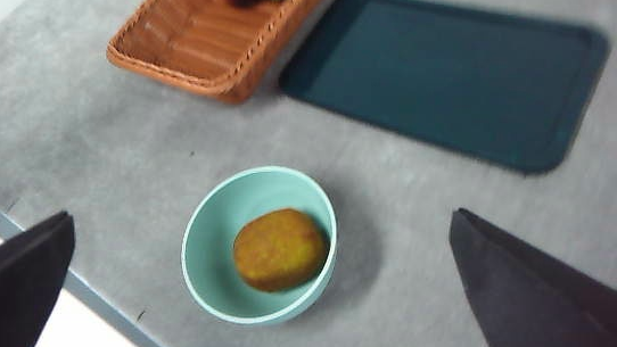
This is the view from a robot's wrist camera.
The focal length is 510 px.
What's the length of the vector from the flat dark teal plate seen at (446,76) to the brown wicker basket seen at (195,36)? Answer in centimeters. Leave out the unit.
29.3
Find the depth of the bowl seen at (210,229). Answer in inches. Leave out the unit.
16.0
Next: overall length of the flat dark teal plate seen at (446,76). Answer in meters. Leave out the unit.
0.267
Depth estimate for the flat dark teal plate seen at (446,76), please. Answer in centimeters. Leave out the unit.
47.1
